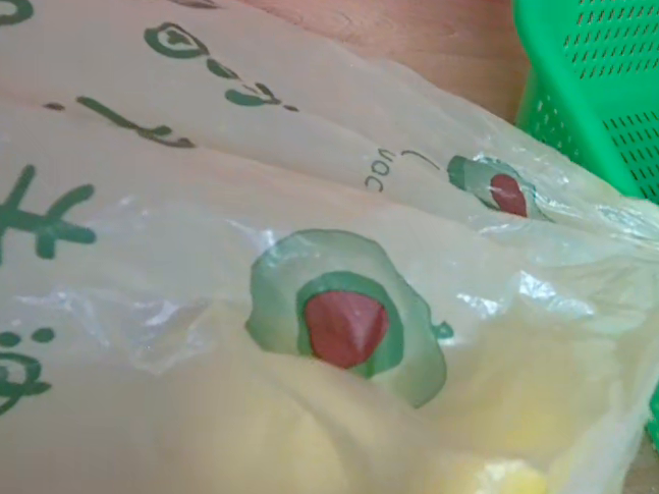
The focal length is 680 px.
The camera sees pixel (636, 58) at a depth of 37 centimetres.
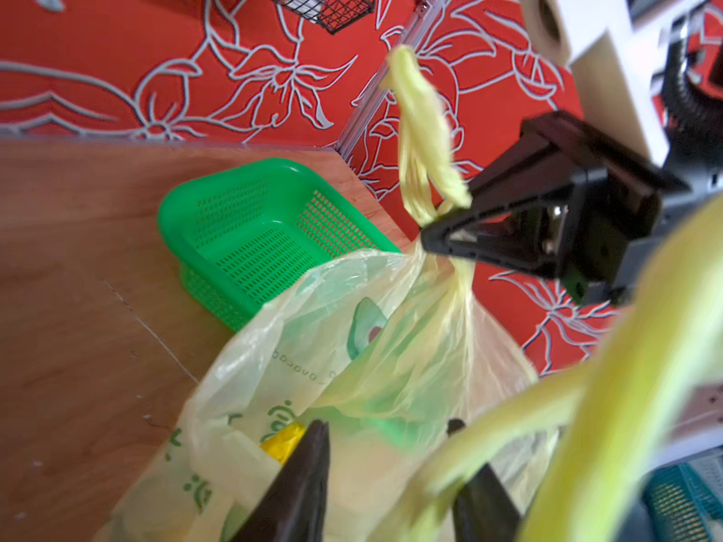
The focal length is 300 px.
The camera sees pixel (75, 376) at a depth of 28 centimetres.
